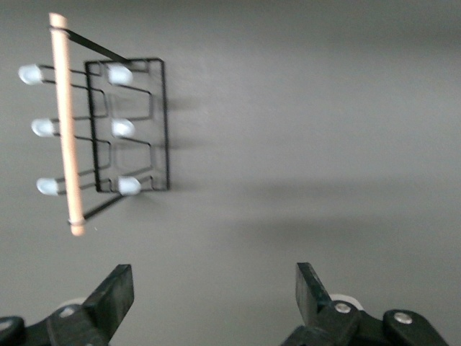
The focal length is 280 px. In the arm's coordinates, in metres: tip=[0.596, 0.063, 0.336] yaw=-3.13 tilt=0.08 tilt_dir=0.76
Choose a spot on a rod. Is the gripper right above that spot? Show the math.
Rod: pixel (58, 23)
Going straight down, the gripper lands at: (237, 184)
Error right in the image ≈ -0.182 m
Error up in the image ≈ 0.211 m
Image right, in the arm's axes = (cos(yaw), sin(yaw)) = (cos(-3.13), sin(-3.13)) = (-1.000, -0.012)
Image up, in the arm's axes = (-sin(yaw), cos(yaw)) = (0.012, -1.000)
Move = error right * image right + error up * image up = -0.182 * (-1.000, -0.012) + 0.211 * (0.012, -1.000) = (0.185, -0.209) m
New position = tip + move = (0.596, 0.063) + (0.185, -0.209) = (0.781, -0.146) m
Distance to move = sqrt(0.185^2 + (-0.209)^2) = 0.279 m
Lined up (within 0.02 m)? 0.279 >= 0.02, so no
